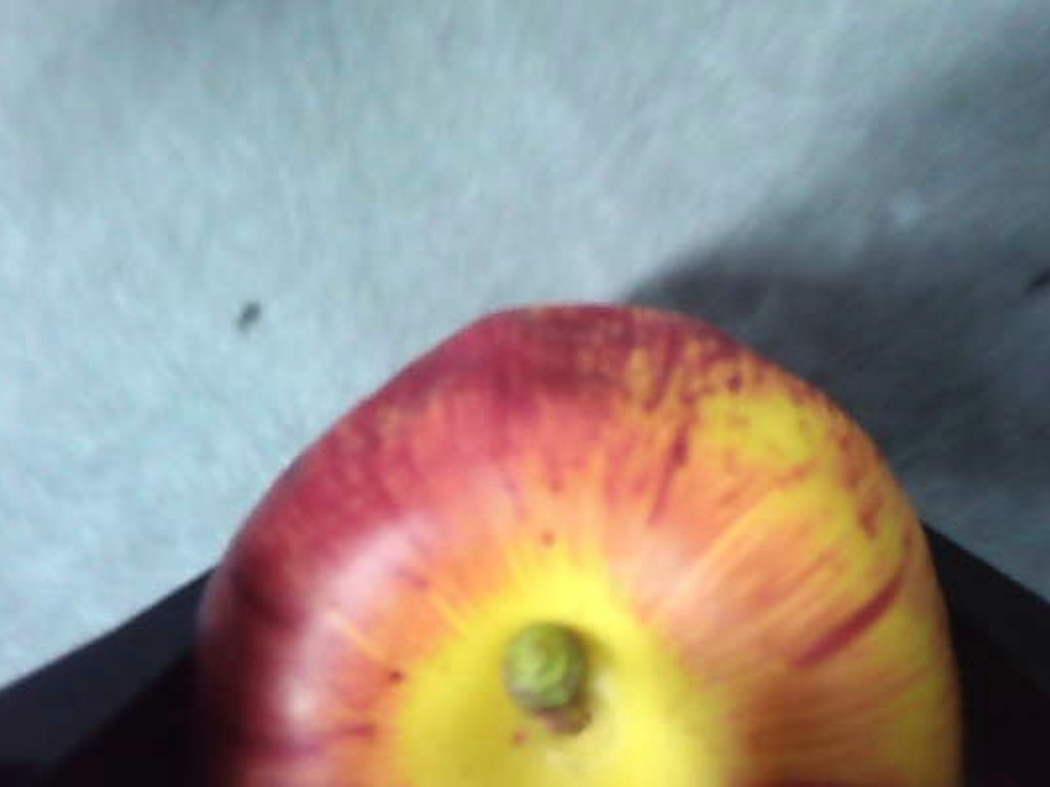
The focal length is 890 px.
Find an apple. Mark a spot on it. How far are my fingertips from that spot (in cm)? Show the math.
Where the fingertips would meet: at (601, 524), depth ≈ 12.3 cm
Apple: at (599, 551), depth ≈ 6.6 cm
Forward = object depth - fingertip depth = 6.6 - 12.3 = -5.7 cm
Right of the fingertips ≈ -0.1 cm
Down from the fingertips ≈ -1.2 cm
Straight-line distance = √(forward² + right² + down²) = √((-5.7)² + (-0.1)² + (-1.2)²) = 5.8 cm
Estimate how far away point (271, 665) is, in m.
0.070
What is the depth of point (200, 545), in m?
0.147
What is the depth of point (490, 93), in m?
0.136
